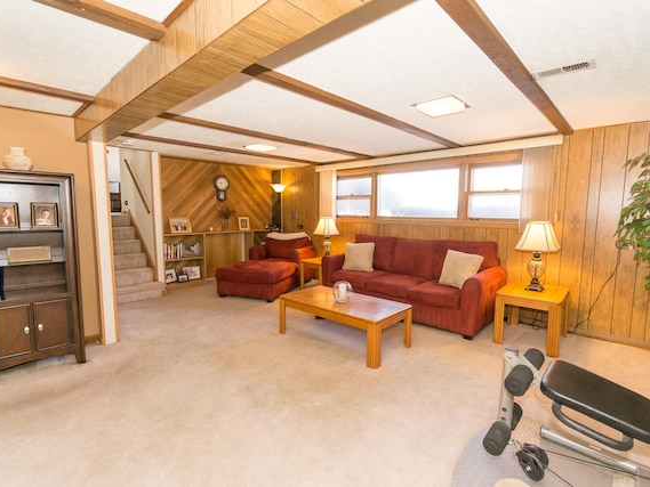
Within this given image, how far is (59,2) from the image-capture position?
1.40 m

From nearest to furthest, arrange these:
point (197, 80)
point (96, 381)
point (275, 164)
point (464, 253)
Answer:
point (197, 80), point (96, 381), point (464, 253), point (275, 164)

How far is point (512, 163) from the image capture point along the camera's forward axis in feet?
12.9

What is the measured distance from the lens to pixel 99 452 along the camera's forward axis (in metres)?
1.89

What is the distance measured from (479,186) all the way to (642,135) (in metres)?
1.60

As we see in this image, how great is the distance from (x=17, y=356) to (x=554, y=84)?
4464 mm

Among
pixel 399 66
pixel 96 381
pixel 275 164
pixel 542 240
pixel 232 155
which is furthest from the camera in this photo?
pixel 275 164

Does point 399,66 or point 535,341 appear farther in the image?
point 535,341

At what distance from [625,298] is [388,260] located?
259 cm

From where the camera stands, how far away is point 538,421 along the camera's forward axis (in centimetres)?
209

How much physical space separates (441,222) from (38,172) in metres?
4.24

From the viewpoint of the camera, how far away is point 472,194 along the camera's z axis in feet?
14.0

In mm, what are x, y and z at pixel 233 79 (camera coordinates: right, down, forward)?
(-597, -1086, 2245)

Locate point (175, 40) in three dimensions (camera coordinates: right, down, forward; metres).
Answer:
(-0.67, -0.92, 1.56)

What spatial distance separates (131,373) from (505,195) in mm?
4297

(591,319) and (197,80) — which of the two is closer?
(197,80)

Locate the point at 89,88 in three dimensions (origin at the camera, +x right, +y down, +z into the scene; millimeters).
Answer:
(-1687, -1118, 2497)

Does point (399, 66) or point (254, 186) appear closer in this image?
point (399, 66)

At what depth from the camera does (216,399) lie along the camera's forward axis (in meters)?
2.36

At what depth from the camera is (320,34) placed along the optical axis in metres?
1.67

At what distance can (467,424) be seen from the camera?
2.04 metres

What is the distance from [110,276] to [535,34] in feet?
12.8

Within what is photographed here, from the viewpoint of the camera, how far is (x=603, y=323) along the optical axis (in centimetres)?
334
